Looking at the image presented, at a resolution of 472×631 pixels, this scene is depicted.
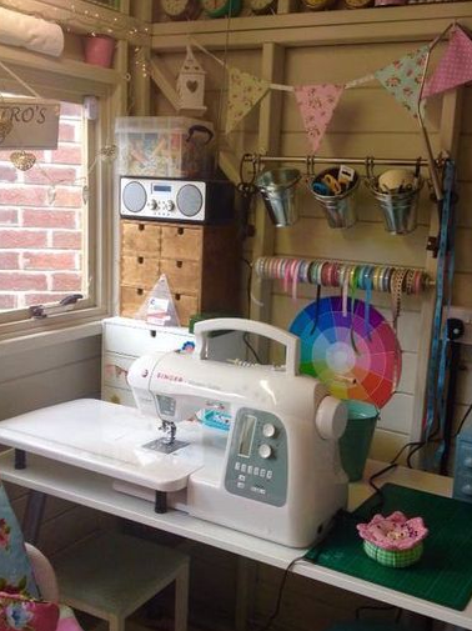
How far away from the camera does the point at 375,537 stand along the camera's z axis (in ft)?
5.04

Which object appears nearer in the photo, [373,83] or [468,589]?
[468,589]

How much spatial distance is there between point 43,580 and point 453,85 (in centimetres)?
160

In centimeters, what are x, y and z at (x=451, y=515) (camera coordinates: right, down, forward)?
(52, 48, 176)

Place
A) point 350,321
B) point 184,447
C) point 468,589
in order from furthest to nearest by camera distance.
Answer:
point 350,321 → point 184,447 → point 468,589

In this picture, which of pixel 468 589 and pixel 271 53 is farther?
pixel 271 53

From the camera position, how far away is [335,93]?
2.11 metres

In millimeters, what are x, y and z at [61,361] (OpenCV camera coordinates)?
(-572, 152, 2421)

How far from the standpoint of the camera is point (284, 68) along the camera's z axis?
2.29 metres

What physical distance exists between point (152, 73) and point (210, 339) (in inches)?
37.2

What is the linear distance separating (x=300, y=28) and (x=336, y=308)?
84 centimetres

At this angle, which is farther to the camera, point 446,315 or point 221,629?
point 221,629

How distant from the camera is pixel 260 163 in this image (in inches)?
90.3

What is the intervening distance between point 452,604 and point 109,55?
188 centimetres

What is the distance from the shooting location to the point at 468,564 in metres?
1.53

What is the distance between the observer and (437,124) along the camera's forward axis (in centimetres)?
205

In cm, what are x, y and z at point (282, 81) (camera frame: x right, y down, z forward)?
(15, -73, 230)

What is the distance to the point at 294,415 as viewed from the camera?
1.59m

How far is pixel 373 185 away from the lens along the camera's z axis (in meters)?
2.00

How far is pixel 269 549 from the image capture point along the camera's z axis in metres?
1.58

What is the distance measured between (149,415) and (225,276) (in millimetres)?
630

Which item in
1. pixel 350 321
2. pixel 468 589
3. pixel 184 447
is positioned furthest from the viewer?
pixel 350 321

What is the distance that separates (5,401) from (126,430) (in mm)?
464
